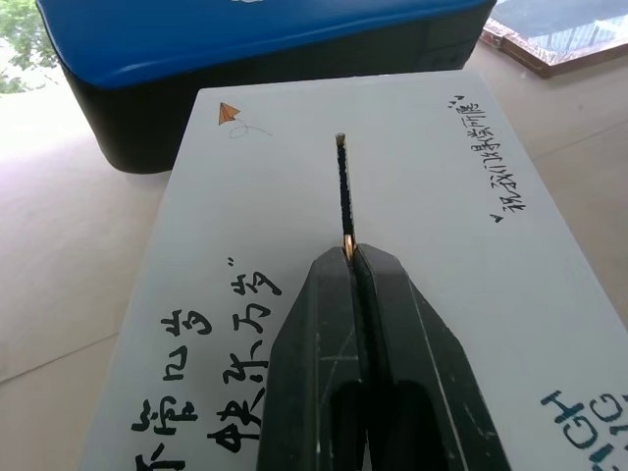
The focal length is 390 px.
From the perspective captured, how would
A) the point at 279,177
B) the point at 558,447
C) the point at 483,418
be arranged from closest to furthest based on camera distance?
the point at 483,418, the point at 558,447, the point at 279,177

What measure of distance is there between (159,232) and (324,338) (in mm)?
74

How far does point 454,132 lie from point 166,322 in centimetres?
11.7

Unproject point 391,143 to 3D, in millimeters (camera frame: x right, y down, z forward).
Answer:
(28, -34, 139)

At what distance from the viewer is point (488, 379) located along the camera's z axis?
9.0 centimetres

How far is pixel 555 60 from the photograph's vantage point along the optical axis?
40.2cm

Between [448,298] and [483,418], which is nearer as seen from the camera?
[483,418]

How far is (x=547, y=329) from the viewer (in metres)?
0.098

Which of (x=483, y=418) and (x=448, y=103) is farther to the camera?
(x=448, y=103)

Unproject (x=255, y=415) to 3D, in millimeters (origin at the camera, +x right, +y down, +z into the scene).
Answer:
(-12, 39, 84)

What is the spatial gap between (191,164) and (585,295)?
127 millimetres

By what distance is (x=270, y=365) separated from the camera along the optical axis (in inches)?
2.47

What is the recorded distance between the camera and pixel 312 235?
0.373 ft

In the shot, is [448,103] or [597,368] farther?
[448,103]

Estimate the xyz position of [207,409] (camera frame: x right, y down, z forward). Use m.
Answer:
(-0.023, 0.038, 0.084)

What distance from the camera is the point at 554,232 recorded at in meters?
0.117

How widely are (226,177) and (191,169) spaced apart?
14 millimetres

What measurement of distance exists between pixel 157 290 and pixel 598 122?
40.4 cm

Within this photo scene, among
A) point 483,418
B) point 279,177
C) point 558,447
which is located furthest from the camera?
point 279,177

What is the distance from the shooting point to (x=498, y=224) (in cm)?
11.9

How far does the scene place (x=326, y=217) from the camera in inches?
4.65

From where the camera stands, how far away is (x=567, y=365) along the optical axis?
9.2cm

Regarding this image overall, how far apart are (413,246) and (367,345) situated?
52mm
